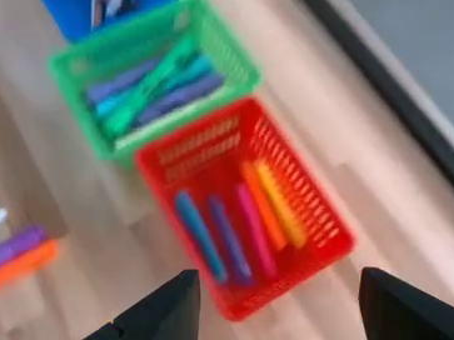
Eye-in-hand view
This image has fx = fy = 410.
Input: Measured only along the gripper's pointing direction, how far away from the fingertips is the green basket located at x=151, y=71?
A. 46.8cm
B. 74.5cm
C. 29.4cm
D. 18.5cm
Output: C
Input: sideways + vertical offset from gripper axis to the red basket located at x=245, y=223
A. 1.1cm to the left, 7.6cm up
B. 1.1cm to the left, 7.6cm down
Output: B
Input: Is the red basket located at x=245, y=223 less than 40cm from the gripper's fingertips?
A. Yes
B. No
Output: A
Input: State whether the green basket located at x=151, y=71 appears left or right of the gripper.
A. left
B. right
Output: A
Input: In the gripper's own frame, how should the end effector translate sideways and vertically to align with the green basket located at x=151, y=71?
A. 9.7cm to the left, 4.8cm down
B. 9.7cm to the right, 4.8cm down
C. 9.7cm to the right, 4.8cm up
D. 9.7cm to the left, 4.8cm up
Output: D
